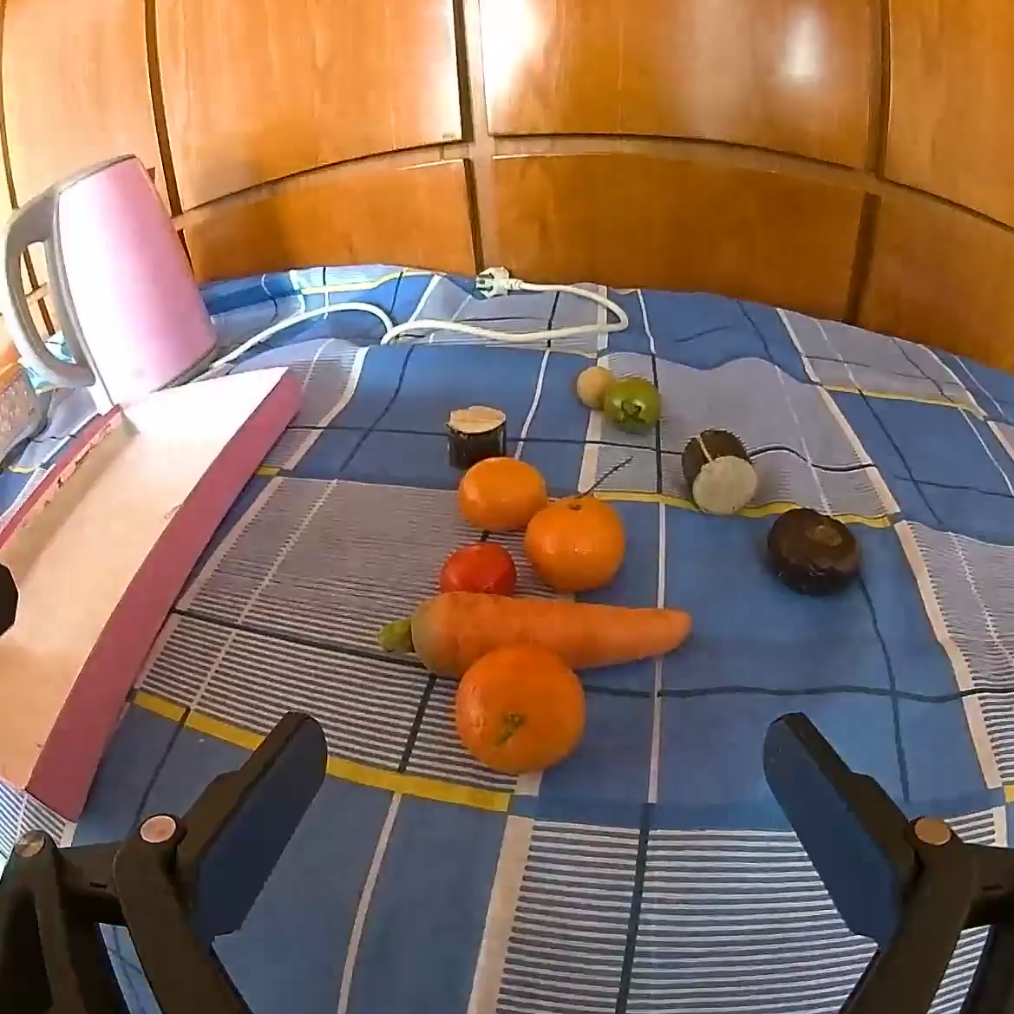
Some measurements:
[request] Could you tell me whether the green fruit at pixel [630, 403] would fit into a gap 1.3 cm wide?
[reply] no
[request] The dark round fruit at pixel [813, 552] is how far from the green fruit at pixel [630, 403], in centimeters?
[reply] 13.4 cm
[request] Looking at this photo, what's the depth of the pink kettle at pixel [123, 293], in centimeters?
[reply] 30.2 cm
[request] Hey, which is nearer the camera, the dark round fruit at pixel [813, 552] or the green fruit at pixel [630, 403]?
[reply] the dark round fruit
